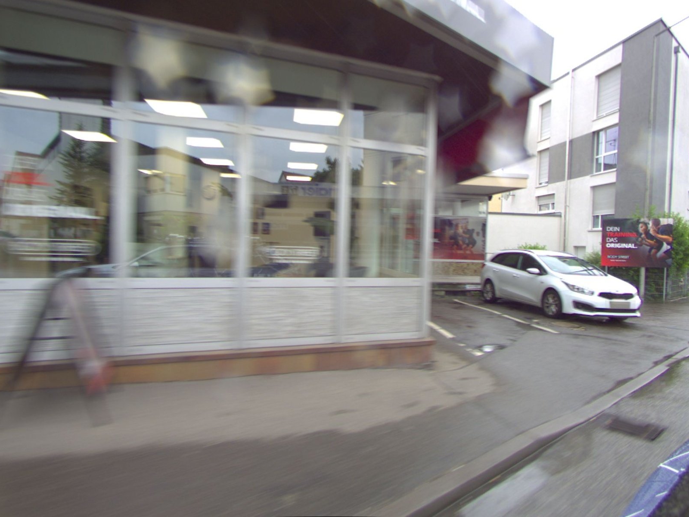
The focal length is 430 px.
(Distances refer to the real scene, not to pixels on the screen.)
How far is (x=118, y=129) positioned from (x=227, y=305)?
1845 millimetres

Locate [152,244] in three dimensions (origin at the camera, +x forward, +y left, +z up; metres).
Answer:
(5.91, 2.69, 0.18)

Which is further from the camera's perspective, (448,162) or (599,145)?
(599,145)

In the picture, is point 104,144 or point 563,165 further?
point 563,165

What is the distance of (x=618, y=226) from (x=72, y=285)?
15.4 meters

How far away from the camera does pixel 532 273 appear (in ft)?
33.9

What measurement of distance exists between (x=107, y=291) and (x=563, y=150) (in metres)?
27.7

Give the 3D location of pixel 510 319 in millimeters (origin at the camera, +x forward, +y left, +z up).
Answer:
(9010, -3448, -1217)

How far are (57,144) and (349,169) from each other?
260 inches

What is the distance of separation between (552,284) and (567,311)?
660 mm

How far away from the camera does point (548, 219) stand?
25.7 metres

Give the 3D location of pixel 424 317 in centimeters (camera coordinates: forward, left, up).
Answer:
(861, -159, -114)

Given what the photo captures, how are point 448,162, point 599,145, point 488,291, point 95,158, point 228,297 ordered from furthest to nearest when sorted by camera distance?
point 599,145, point 488,291, point 95,158, point 448,162, point 228,297

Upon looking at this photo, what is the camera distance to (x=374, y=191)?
6775 millimetres

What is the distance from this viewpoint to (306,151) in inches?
173

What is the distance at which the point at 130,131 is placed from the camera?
385 centimetres

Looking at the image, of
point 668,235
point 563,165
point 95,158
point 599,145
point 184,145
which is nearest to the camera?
point 184,145

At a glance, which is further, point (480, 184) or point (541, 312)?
point (480, 184)

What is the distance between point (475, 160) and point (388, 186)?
4.53ft

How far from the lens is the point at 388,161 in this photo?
272 inches

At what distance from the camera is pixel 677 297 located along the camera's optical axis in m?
14.3

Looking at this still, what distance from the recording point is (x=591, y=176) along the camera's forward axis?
77.2 ft

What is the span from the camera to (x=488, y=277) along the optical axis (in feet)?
40.2
